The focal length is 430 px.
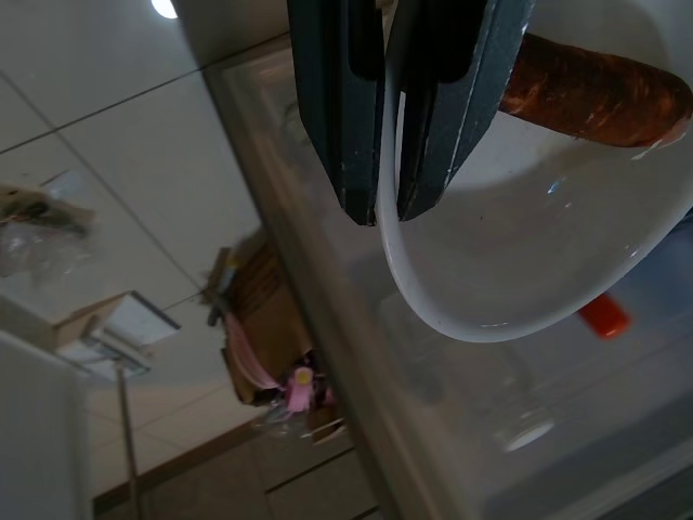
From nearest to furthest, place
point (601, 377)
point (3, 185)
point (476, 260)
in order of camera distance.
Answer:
1. point (476, 260)
2. point (601, 377)
3. point (3, 185)

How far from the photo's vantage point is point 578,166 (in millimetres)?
149

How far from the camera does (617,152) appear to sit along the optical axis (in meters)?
0.145

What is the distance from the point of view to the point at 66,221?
74.3cm

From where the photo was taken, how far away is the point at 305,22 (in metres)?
0.064

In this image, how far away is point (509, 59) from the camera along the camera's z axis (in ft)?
0.217

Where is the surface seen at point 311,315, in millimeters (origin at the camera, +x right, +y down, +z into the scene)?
(-31, 39, 357)

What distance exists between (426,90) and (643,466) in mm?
283

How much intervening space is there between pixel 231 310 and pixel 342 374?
0.590 meters

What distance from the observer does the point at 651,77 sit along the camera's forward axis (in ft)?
0.380

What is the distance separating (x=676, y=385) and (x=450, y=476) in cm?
16.1

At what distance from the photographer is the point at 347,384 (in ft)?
1.049

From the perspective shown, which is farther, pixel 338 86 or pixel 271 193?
pixel 271 193

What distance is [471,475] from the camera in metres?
0.261

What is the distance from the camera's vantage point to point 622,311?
0.818ft

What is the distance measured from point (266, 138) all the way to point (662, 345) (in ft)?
1.357

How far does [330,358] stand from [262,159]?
0.237 meters

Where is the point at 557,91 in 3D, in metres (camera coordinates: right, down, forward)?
(0.053, -0.045, 0.108)

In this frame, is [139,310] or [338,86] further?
[139,310]

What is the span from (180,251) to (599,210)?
2.692 ft

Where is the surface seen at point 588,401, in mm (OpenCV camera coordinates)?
(157, 87, 279)

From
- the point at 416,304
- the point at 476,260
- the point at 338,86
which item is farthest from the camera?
the point at 476,260

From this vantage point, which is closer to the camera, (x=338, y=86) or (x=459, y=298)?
(x=338, y=86)
